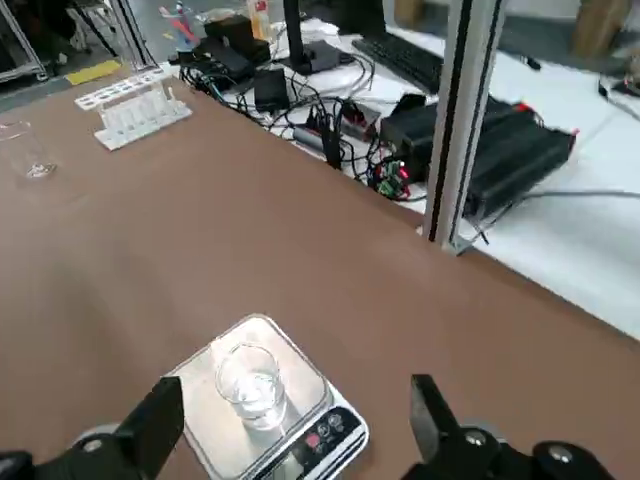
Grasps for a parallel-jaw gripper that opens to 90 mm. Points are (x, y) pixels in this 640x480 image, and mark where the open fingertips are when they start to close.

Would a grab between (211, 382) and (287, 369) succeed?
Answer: Yes

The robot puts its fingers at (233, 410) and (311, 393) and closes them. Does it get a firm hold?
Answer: No

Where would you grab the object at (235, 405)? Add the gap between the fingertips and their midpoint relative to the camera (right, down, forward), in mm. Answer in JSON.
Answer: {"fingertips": [[210, 399], [284, 357]], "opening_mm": 87, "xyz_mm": [-79, 147, 417]}

